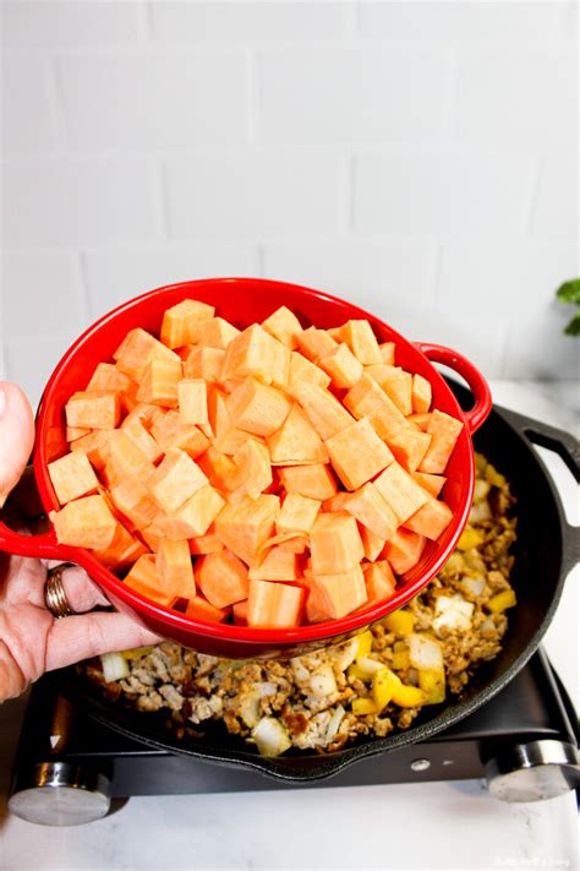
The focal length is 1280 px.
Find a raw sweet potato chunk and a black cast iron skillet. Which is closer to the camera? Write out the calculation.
Raw sweet potato chunk: at (72, 477), depth ~ 51.7 cm
Black cast iron skillet: at (493, 676), depth ~ 57.8 cm
Compare the depths: 51.7 < 57.8
Closer to the camera: raw sweet potato chunk
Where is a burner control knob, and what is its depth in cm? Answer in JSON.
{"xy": [60, 794], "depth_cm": 56.6}
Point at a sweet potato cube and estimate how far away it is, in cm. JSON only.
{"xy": [357, 453], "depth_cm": 52.0}
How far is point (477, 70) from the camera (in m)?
0.718
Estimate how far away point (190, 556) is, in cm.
51.1
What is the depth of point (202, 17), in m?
0.698
